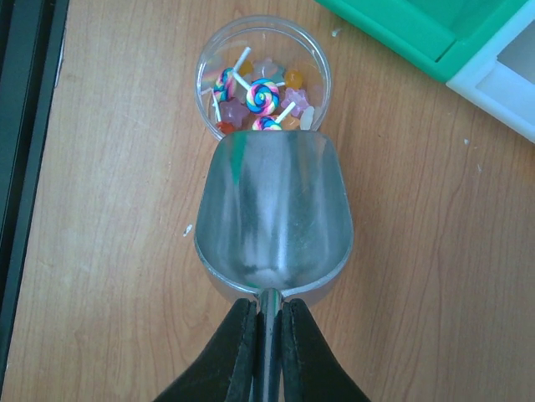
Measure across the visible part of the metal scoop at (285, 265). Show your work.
True size ≈ 4.5 cm
Edges: (205, 265), (343, 265)
Size in the image = 343 - 205 = 138 px
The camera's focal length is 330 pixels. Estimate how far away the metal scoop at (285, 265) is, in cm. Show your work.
Depth = focal length · true size / size in the image = 330 · 4.5 / 138 = 10.8 cm
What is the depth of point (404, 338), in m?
0.261
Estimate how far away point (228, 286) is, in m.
0.101
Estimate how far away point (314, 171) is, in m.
0.132
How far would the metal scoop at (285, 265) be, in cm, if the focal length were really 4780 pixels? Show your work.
Depth = focal length · true size / size in the image = 4780 · 4.5 / 138 = 155.9 cm
